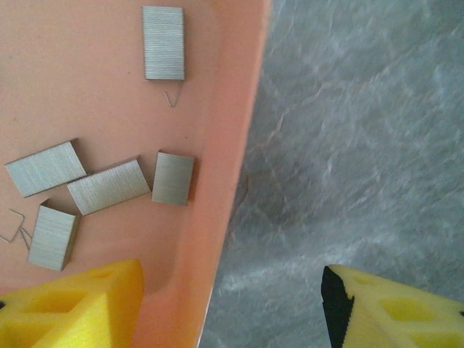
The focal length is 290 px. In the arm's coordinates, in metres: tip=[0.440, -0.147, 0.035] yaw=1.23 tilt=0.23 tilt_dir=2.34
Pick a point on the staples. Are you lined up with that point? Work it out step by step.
Staples: pixel (109, 185)
Spot straight below the gripper: (227, 250)
Gap right in the image ≈ -0.040 m
Gap up in the image ≈ 0.030 m
Image right, in the arm's axes = (cos(yaw), sin(yaw)) = (cos(1.23), sin(1.23)) = (0.334, 0.942)
Image up, in the arm's axes = (-sin(yaw), cos(yaw)) = (-0.942, 0.334)
Move = gap right × image right + gap up × image up = -0.040 × (0.334, 0.942) + 0.030 × (-0.942, 0.334) = (-0.042, -0.028) m
New position = tip + move = (0.440, -0.147) + (-0.042, -0.028) = (0.398, -0.175) m
Length of the move = √((-0.042)² + (-0.028)²) = 0.050 m
Lined up (within 0.02 m)? 0.050 ≥ 0.02, so no
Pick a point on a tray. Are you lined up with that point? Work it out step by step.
Tray: pixel (217, 109)
Spot straight below the gripper: (227, 250)
Gap right in the image ≈ -0.001 m
Gap up in the image ≈ 0.055 m
Image right, in the arm's axes = (cos(yaw), sin(yaw)) = (cos(1.23), sin(1.23)) = (0.334, 0.942)
Image up, in the arm's axes = (-sin(yaw), cos(yaw)) = (-0.942, 0.334)
Move = gap right × image right + gap up × image up = -0.001 × (0.334, 0.942) + 0.055 × (-0.942, 0.334) = (-0.052, 0.017) m
New position = tip + move = (0.440, -0.147) + (-0.052, 0.017) = (0.388, -0.130) m
Length of the move = √((-0.052)² + 0.017²) = 0.055 m
Lined up (within 0.02 m)? 0.055 ≥ 0.02, so no
